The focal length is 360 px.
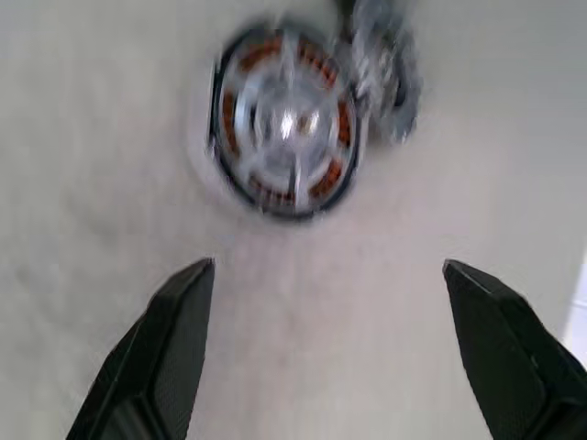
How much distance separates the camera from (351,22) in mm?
198

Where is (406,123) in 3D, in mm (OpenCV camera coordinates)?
(75, -62, 230)

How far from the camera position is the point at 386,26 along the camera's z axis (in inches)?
8.44

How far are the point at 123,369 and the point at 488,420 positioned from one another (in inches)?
2.97

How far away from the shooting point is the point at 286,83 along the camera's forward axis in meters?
0.17

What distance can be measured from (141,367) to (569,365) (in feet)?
0.26

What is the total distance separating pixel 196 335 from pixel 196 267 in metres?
0.02

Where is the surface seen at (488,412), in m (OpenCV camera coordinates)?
(0.043, 0.041, 0.077)

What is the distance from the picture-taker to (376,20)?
0.21 m

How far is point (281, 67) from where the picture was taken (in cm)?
17.1

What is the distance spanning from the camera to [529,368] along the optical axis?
6.6cm

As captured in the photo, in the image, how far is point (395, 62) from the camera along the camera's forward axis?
0.22 m

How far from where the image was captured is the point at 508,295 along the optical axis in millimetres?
80

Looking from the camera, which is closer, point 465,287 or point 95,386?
point 95,386

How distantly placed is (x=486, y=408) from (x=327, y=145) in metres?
0.14

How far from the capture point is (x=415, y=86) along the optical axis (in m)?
0.23

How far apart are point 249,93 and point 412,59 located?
0.13 m

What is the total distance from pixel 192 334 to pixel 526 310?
0.07 meters

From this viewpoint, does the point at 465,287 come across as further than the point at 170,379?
Yes

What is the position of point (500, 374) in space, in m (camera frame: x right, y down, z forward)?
(0.044, 0.032, 0.074)
